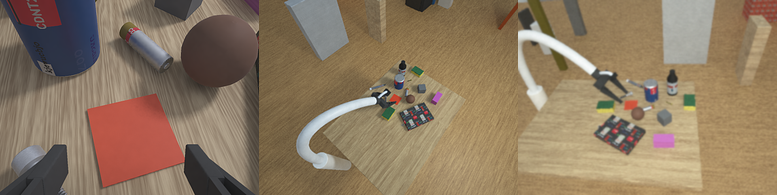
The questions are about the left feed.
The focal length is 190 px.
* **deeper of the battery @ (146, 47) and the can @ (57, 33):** The battery
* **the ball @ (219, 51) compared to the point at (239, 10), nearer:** The ball @ (219, 51)
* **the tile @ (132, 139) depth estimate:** 17cm
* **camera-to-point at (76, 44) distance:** 17cm
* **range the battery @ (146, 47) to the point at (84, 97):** 8cm
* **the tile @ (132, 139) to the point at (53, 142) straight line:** 7cm
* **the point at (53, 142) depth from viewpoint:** 16cm
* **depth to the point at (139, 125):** 17cm
